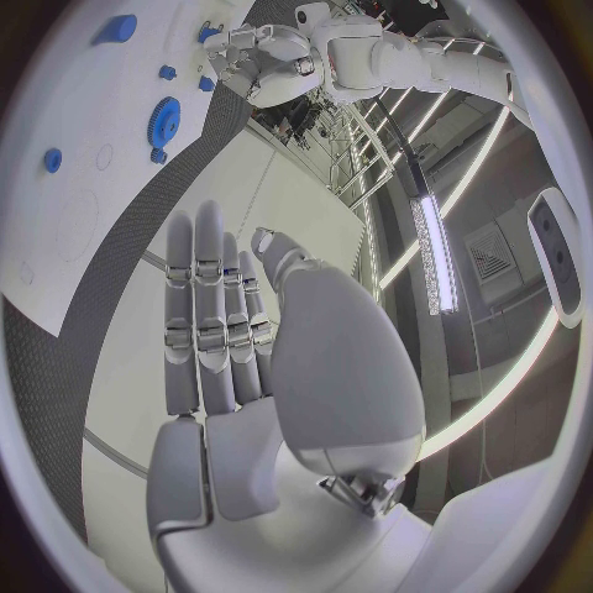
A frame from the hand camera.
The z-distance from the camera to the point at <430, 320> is 1.633 meters.
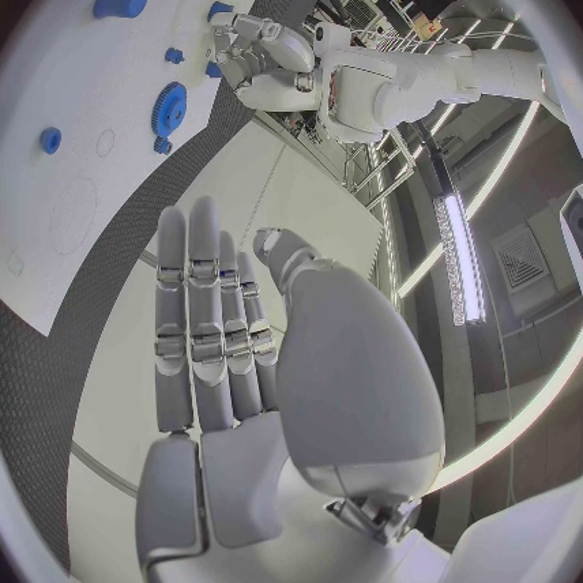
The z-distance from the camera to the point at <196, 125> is 0.269 meters.
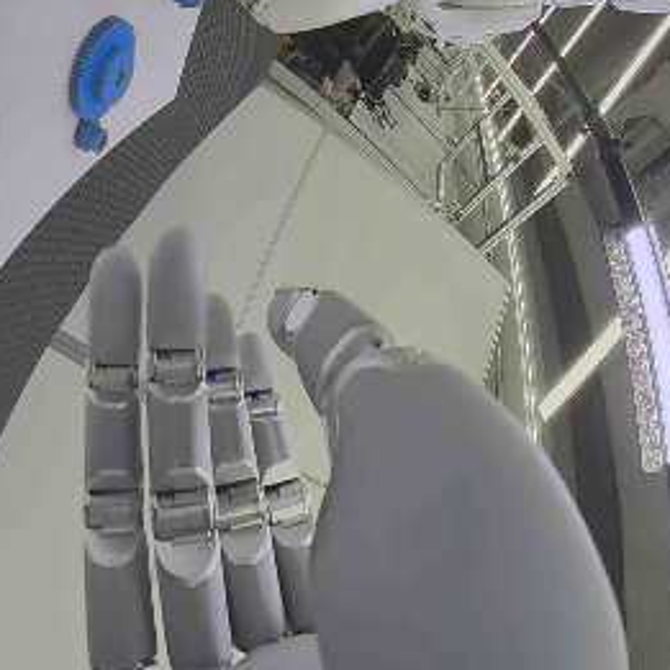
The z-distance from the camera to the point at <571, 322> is 2.350 meters.
